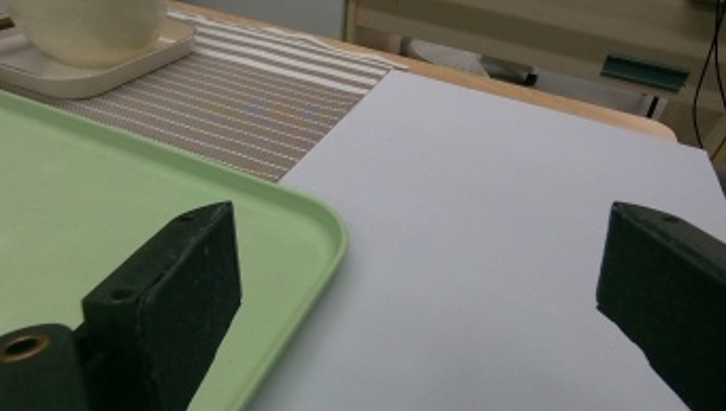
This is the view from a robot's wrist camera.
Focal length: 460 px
Comparing the surface at (671, 307) with the surface at (671, 395), the object at greater depth is the surface at (671, 395).
The z-distance from the camera to the surface at (588, 148) is 34.6 centimetres.
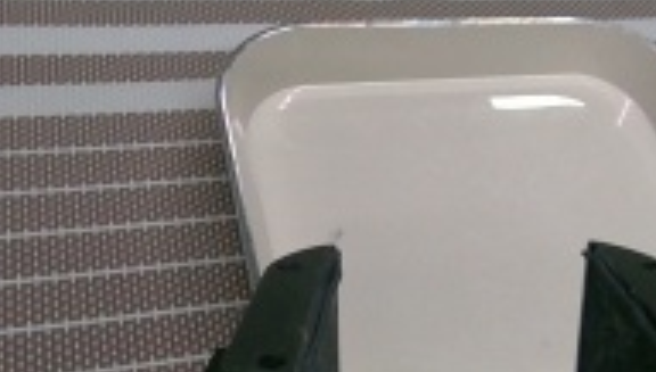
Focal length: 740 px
Comparing the surface at (213, 223) with the surface at (189, 5), the object at greater depth is the surface at (189, 5).
The z-distance from the camera to the surface at (534, 230) is 20.9 centimetres.
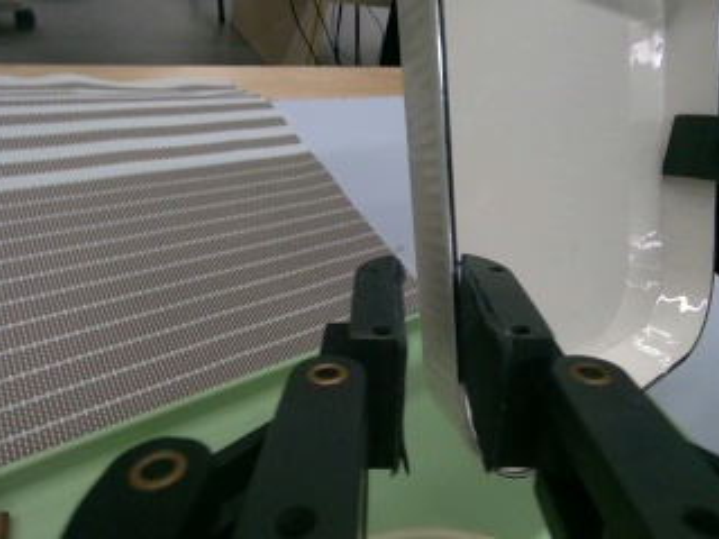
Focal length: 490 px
Comparing the surface at (423, 46) with the surface at (297, 225), the object at greater depth is the surface at (297, 225).
The z-distance from the camera to the surface at (484, 353) is 8.0 centimetres.
